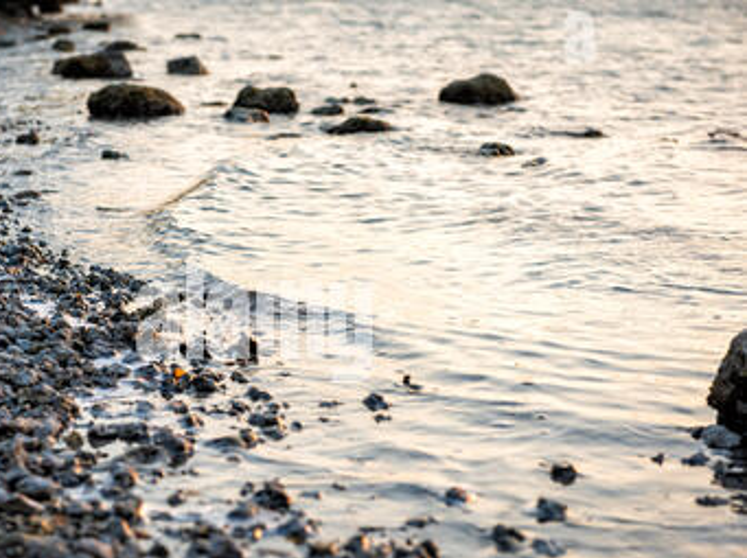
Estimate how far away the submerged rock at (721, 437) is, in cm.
690.6
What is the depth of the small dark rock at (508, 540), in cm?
579.7
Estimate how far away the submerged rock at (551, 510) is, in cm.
608.2
